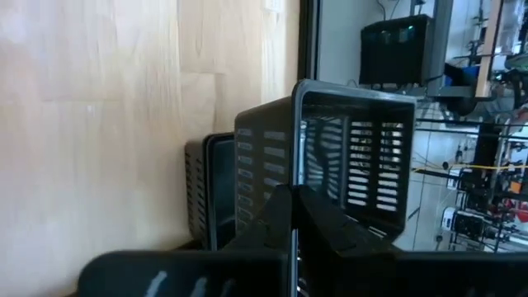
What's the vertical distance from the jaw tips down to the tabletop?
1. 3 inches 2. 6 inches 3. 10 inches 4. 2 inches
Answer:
2.
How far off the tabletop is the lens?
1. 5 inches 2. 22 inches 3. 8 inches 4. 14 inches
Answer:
3.
